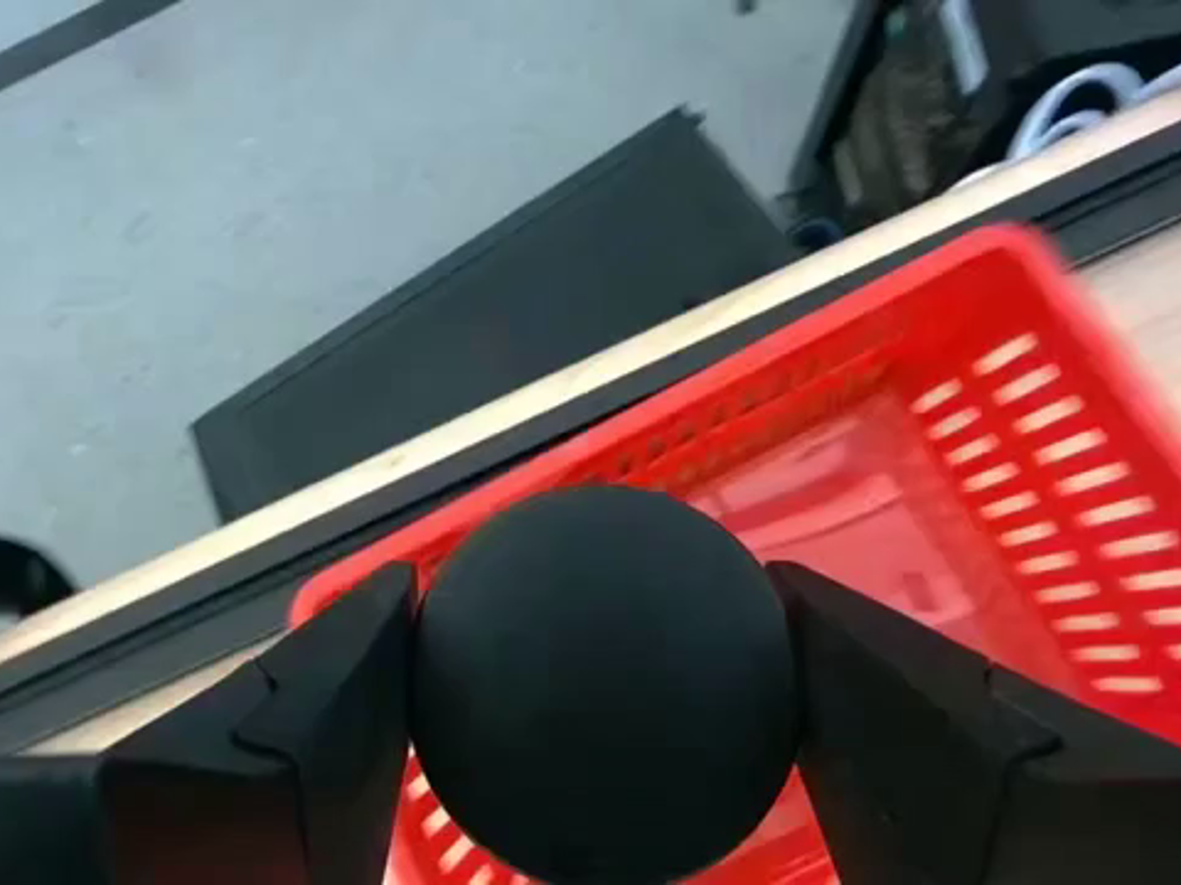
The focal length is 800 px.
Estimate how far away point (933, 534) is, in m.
0.18
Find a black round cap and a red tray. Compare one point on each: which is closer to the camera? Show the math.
Black round cap: pixel (604, 733), depth ≈ 8.7 cm
Red tray: pixel (928, 443), depth ≈ 18.6 cm
Depths: 8.7 < 18.6
Closer: black round cap
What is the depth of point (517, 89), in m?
1.14
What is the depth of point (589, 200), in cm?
59.2
